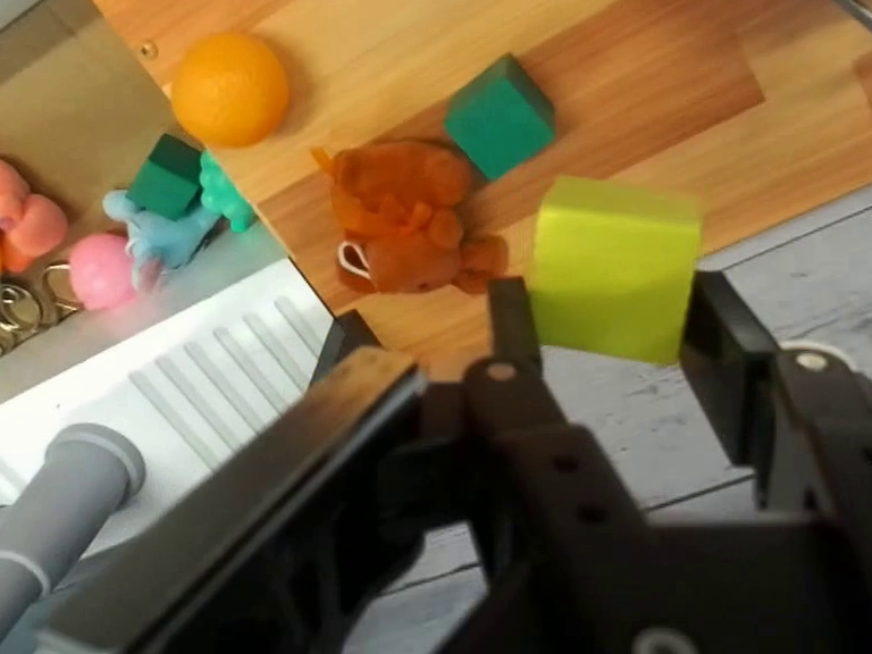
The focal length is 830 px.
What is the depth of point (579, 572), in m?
0.076
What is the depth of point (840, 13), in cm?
28.2
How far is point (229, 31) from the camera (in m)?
0.311
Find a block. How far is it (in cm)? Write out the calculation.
Pixel: (619, 232)
Edge pixels: (534, 255), (690, 283)
Span in the image = √((690 - 534)² + (283 - 255)²) = 158 px
Real span ≈ 2.9 cm
Distance from the camera = focal length · real span / span in the image = 830 · 2.9 / 158 = 15.2 cm
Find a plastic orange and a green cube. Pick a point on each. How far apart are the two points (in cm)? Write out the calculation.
Plastic orange: at (231, 84), depth ≈ 29.0 cm
Green cube: at (165, 184), depth ≈ 42.2 cm
Gap in the image plane ≈ 7.8 cm
Depth gap = 42.2 - 29.0 = 13.2 cm
Straight-line distance = √(gap in the image plane² + depth gap²) = √(7.8² + 13.2²) = 15.3 cm
